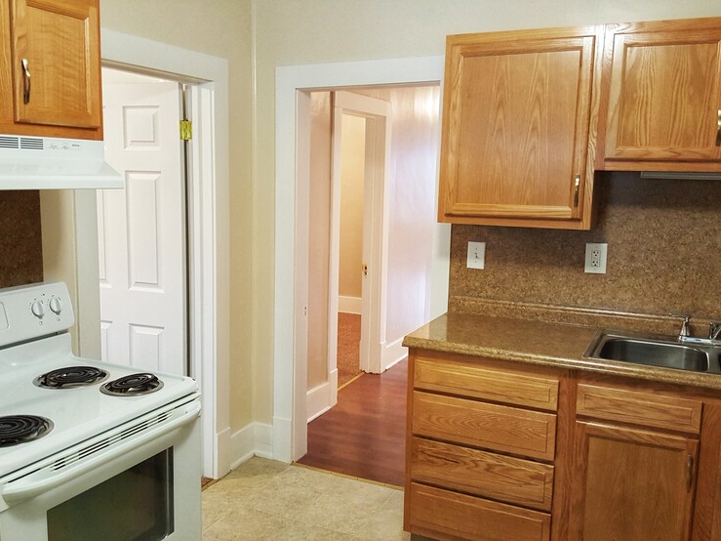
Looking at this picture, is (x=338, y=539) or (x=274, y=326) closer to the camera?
(x=338, y=539)

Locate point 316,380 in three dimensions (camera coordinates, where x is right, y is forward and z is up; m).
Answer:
(-0.27, 4.29, -0.68)

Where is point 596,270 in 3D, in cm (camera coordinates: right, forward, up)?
(98, 291, 0)

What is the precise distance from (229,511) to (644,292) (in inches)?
78.9

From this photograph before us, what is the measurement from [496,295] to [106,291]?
1.89 m

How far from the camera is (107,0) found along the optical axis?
2.51m

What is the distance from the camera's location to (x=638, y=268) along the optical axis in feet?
9.33

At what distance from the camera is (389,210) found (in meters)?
5.13

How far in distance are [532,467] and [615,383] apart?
17.2 inches

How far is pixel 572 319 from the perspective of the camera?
296 centimetres

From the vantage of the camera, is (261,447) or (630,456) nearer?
(630,456)

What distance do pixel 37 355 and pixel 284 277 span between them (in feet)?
4.80

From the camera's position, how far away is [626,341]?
9.02 ft

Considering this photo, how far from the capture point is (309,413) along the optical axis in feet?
13.9

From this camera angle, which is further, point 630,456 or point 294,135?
point 294,135

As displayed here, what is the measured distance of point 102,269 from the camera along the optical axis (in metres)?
3.38

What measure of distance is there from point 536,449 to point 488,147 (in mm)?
1139

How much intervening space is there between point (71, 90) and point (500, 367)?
1.71 m

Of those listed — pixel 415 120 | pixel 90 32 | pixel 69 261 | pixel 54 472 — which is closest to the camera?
pixel 54 472

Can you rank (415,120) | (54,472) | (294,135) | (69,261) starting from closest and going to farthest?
(54,472) → (69,261) → (294,135) → (415,120)

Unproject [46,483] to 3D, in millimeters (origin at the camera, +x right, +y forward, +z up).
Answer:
(-732, 1580, -497)

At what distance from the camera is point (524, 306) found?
3033mm

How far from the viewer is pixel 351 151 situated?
23.9 ft
